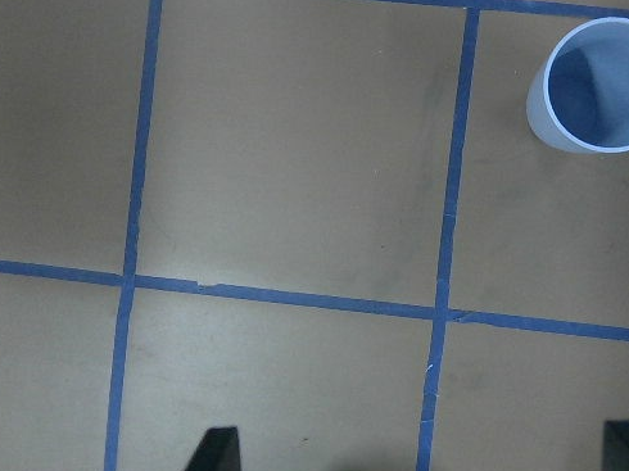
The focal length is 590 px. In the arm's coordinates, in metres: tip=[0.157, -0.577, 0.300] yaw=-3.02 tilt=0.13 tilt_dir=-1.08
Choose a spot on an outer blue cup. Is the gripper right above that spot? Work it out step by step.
Outer blue cup: at (603, 96)
Spot straight below the gripper: (409, 307)
Offset right in the image ≈ 0.144 m
Offset up in the image ≈ 0.155 m
Image right, in the arm's axes = (cos(yaw), sin(yaw)) = (cos(-3.02), sin(-3.02)) = (-0.993, -0.121)
Image up, in the arm's axes = (-sin(yaw), cos(yaw)) = (0.121, -0.993)
Move = offset right · image right + offset up · image up = 0.144 · (-0.993, -0.121) + 0.155 · (0.121, -0.993) = (-0.124, -0.171) m
Goal = tip + move = (0.157, -0.577) + (-0.124, -0.171) = (0.033, -0.748) m
Distance to move = √((-0.124)² + (-0.171)²) = 0.211 m
Lined up (within 0.02 m)? 0.211 ≥ 0.02, so no
